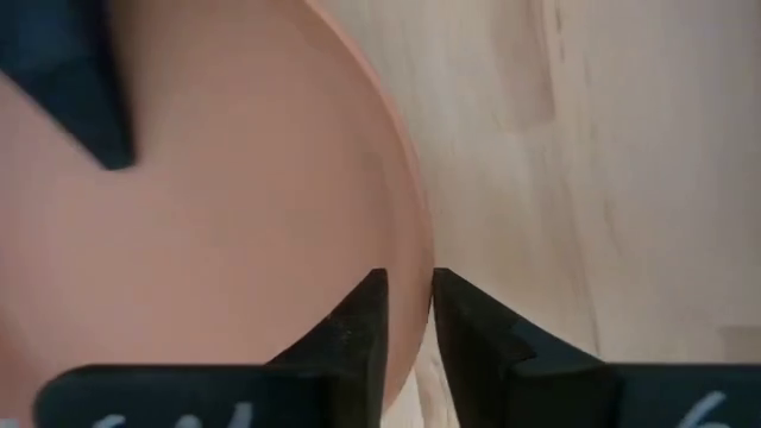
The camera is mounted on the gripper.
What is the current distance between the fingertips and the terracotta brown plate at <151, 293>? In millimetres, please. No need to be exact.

112

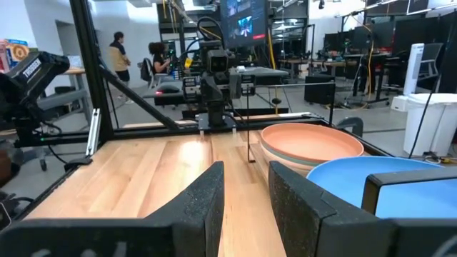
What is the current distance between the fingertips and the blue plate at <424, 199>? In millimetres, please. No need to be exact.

300

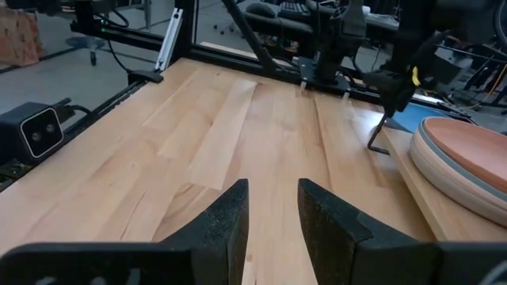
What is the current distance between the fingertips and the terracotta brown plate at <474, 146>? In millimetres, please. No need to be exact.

343

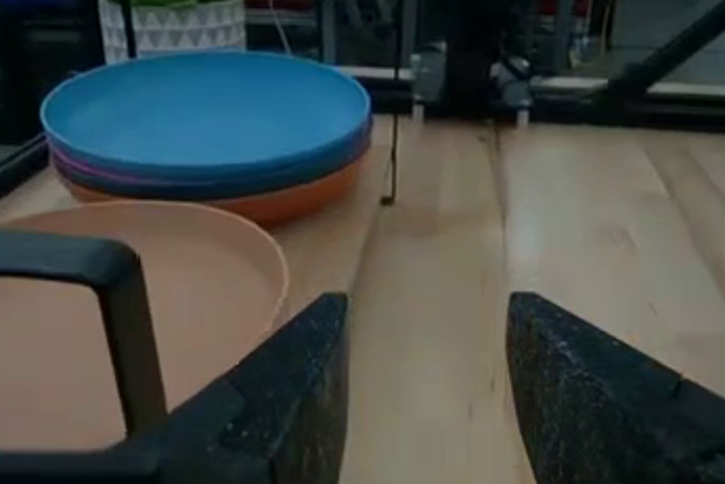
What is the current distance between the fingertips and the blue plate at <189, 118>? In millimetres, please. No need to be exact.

383

